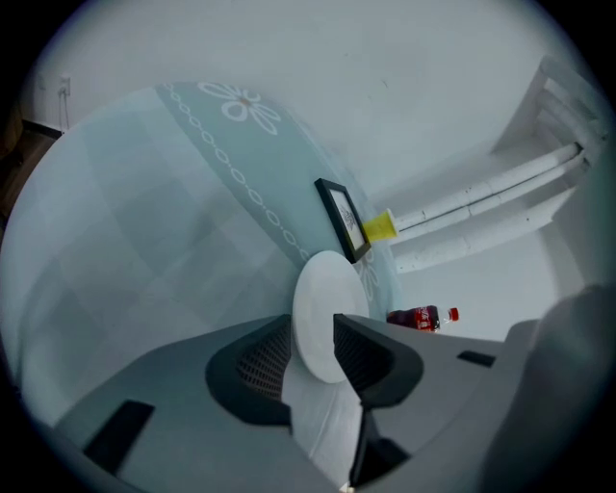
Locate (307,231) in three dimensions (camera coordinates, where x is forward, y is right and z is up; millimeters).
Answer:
(180, -1, 19)

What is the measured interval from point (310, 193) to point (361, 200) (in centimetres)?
28.2

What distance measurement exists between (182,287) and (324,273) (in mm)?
134

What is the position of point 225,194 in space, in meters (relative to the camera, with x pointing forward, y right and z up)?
(0.111, -0.071, 0.046)

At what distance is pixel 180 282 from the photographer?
0.070m

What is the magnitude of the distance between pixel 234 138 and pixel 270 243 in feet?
0.434

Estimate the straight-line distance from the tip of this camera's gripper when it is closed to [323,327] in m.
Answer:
0.043

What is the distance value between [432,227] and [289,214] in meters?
0.636

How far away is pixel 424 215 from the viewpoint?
1.013 ft

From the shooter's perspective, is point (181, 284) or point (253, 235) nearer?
point (181, 284)

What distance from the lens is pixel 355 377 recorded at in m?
0.064

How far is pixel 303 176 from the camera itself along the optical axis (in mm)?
218

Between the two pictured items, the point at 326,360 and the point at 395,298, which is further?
the point at 395,298

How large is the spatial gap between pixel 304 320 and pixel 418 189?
0.943 m

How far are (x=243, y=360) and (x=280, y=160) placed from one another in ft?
0.723

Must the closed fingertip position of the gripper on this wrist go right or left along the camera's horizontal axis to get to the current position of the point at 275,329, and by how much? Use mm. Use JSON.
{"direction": "left", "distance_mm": 27}

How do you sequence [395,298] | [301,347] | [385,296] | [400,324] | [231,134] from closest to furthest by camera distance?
[301,347] → [231,134] → [400,324] → [385,296] → [395,298]

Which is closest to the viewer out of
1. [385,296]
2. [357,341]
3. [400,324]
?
[357,341]

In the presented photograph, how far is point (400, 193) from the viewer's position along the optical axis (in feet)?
2.476

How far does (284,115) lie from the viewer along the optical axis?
0.250 meters

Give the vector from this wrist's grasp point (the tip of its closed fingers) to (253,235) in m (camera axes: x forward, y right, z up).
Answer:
(0.011, -0.055, 0.063)

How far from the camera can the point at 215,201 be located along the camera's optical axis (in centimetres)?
10.2

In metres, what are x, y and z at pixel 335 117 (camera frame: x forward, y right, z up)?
(0.432, 0.100, 0.482)

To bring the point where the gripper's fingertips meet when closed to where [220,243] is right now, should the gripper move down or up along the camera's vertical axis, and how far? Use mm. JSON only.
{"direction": "up", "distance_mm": 56}

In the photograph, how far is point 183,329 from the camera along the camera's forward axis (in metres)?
0.062

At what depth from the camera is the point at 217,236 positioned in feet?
0.317

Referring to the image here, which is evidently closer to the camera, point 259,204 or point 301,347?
point 301,347
